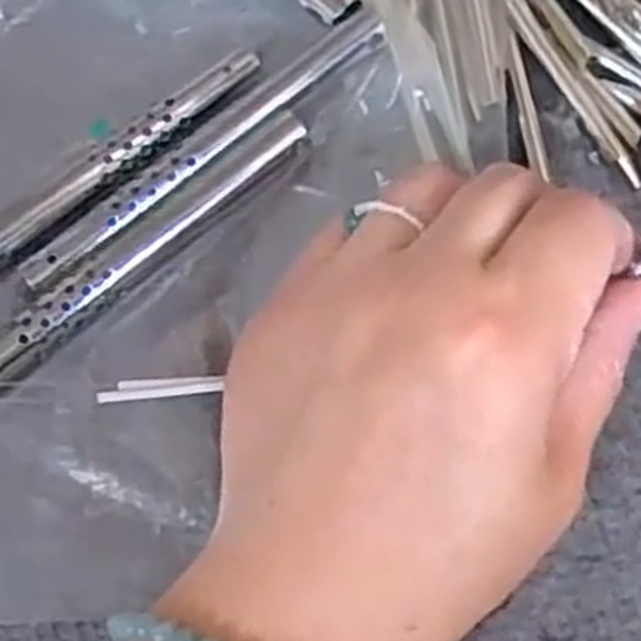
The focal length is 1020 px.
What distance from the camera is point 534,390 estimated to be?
19.0 cm

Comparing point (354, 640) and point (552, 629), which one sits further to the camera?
point (552, 629)

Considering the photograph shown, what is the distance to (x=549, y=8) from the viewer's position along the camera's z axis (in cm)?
27.1

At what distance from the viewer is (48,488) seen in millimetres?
235

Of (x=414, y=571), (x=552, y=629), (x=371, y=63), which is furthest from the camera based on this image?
(x=371, y=63)

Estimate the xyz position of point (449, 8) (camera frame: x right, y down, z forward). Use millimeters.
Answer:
(35, -83, 273)

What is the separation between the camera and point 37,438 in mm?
237

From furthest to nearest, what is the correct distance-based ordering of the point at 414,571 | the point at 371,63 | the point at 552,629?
the point at 371,63 → the point at 552,629 → the point at 414,571

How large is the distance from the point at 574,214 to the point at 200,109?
0.345 ft

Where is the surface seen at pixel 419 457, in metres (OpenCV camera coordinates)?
(0.019, 0.026, 0.191)

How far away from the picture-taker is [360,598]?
194 millimetres

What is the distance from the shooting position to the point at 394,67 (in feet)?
0.851

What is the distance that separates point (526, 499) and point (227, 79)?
0.441 ft

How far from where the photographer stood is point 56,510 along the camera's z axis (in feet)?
0.772

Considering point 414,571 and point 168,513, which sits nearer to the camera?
point 414,571

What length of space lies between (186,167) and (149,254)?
24 millimetres

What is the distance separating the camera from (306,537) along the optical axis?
0.653 feet

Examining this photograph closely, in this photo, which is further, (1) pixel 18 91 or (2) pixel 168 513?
(1) pixel 18 91

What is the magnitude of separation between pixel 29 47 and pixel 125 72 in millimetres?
27

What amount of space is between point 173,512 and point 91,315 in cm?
5.1

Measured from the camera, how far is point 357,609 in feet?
0.637

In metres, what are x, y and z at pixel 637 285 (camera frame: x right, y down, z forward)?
(0.070, -0.008, 0.226)

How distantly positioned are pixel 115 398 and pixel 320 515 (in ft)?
0.215
